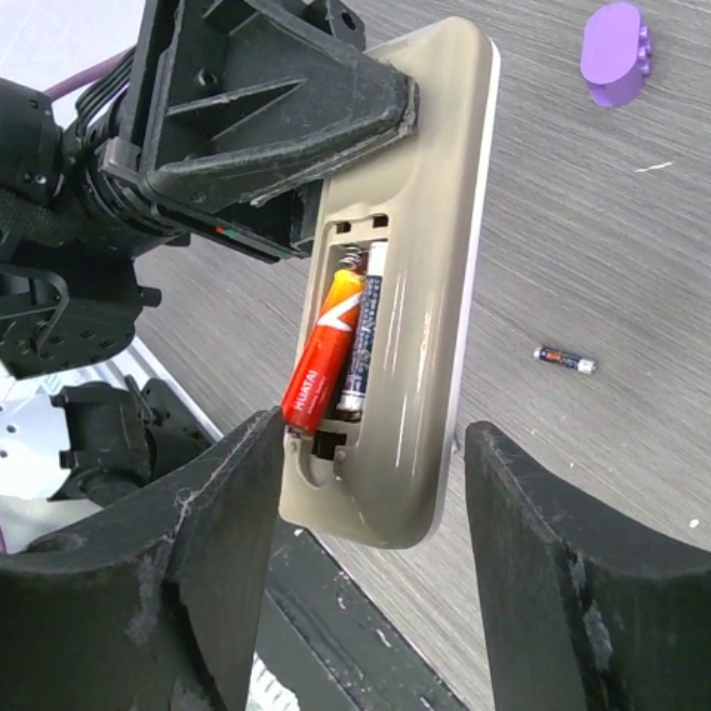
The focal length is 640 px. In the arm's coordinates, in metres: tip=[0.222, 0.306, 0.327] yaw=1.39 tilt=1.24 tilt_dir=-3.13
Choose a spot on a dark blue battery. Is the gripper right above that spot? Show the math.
Dark blue battery: at (360, 348)
Where the gripper would land: (371, 430)
Gap right in the image ≈ -0.003 m
Gap up in the image ≈ 0.020 m
Image right, in the arm's axes = (cos(yaw), sin(yaw)) = (cos(1.39), sin(1.39)) = (0.180, 0.984)
Image up, in the arm's axes = (-sin(yaw), cos(yaw)) = (-0.984, 0.180)
Move = gap right × image right + gap up × image up = -0.003 × (0.180, 0.984) + 0.020 × (-0.984, 0.180) = (-0.020, 0.001) m
New position = tip + move = (0.222, 0.306) + (-0.020, 0.001) = (0.202, 0.307) m
Length of the move = √((-0.020)² + 0.001²) = 0.02002 m
Lined up (within 0.02 m)? 0.02002 ≥ 0.02, so no
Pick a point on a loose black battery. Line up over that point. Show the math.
Loose black battery: at (566, 360)
Where the gripper would land: (371, 430)
Gap right in the image ≈ -0.024 m (measured parallel to the ground, though from here the point appears right of the landing spot)
Gap up in the image ≈ 0.099 m
Image right, in the arm's axes = (cos(yaw), sin(yaw)) = (cos(1.39), sin(1.39)) = (0.180, 0.984)
Image up, in the arm's axes = (-sin(yaw), cos(yaw)) = (-0.984, 0.180)
Move = gap right × image right + gap up × image up = -0.024 × (0.180, 0.984) + 0.099 × (-0.984, 0.180) = (-0.102, -0.006) m
New position = tip + move = (0.222, 0.306) + (-0.102, -0.006) = (0.120, 0.300) m
Length of the move = √((-0.102)² + (-0.006)²) = 0.102 m
Already lined up (within 0.02 m)? 0.102 ≥ 0.02, so no
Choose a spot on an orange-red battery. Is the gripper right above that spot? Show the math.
Orange-red battery: at (320, 372)
Where the gripper would land: (371, 430)
Gap right in the image ≈ -0.012 m
Gap up in the image ≈ 0.014 m
Image right, in the arm's axes = (cos(yaw), sin(yaw)) = (cos(1.39), sin(1.39)) = (0.180, 0.984)
Image up, in the arm's axes = (-sin(yaw), cos(yaw)) = (-0.984, 0.180)
Move = gap right × image right + gap up × image up = -0.012 × (0.180, 0.984) + 0.014 × (-0.984, 0.180) = (-0.016, -0.009) m
New position = tip + move = (0.222, 0.306) + (-0.016, -0.009) = (0.206, 0.297) m
Length of the move = √((-0.016)² + (-0.009)²) = 0.018 m
Lined up (within 0.02 m)? 0.018 < 0.02, so yes
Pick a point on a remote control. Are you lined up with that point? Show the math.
Remote control: at (406, 296)
Where the gripper would land: (371, 430)
Gap right in the image ≈ 0.011 m
Gap up in the image ≈ 0.029 m
Image right, in the arm's axes = (cos(yaw), sin(yaw)) = (cos(1.39), sin(1.39)) = (0.180, 0.984)
Image up, in the arm's axes = (-sin(yaw), cos(yaw)) = (-0.984, 0.180)
Move = gap right × image right + gap up × image up = 0.011 × (0.180, 0.984) + 0.029 × (-0.984, 0.180) = (-0.027, 0.016) m
New position = tip + move = (0.222, 0.306) + (-0.027, 0.016) = (0.195, 0.322) m
Length of the move = √((-0.027)² + 0.016²) = 0.031 m
Lined up (within 0.02 m)? 0.031 ≥ 0.02, so no
